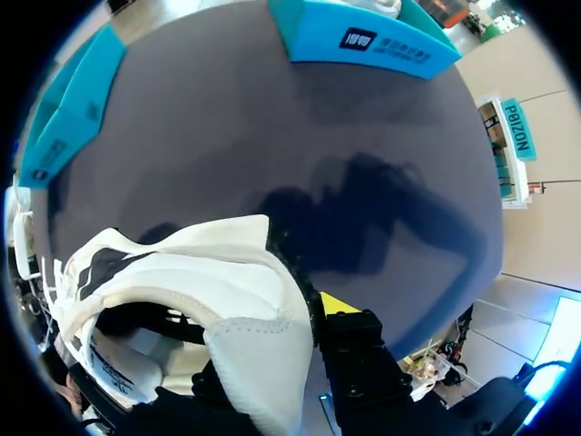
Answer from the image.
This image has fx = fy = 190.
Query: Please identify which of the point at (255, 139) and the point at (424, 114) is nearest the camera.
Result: the point at (255, 139)
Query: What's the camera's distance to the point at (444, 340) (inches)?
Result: 54.4 in
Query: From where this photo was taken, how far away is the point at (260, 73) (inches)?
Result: 9.4 in
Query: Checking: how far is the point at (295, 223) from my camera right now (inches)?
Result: 10.3 in
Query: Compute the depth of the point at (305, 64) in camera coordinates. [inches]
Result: 9.9 in
